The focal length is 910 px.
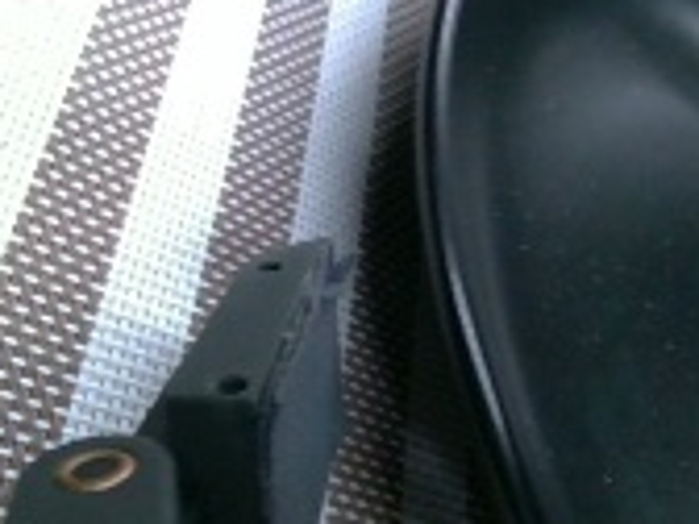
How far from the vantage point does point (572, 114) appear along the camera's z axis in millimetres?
179

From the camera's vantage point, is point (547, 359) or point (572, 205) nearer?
point (547, 359)

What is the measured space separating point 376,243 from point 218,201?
2.6 cm

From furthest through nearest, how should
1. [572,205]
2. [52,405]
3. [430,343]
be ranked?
[572,205]
[430,343]
[52,405]

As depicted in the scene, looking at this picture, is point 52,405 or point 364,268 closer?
point 52,405

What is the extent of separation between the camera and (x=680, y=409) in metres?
0.162

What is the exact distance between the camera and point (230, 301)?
82 millimetres

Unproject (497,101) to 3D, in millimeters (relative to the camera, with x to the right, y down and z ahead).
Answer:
(27, -29, 160)

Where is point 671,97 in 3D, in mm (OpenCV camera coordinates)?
(75, -38, 203)

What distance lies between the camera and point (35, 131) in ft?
0.371

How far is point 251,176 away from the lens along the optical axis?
13.0 cm

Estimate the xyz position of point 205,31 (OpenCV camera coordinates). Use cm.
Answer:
(-2.1, -3.4, 13.6)

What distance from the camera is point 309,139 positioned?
13.9cm

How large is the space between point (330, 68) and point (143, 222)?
0.048 m

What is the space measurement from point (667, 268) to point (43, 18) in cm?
12.5

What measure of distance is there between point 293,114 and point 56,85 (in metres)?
0.036

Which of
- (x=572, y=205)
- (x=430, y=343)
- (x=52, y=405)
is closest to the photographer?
(x=52, y=405)

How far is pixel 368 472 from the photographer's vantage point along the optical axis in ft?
0.395

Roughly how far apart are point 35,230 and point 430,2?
9.5 cm

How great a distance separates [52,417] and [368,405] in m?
0.042

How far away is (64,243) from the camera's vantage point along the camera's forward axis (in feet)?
0.359

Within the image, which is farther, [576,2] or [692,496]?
[576,2]

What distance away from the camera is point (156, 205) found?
0.119 m
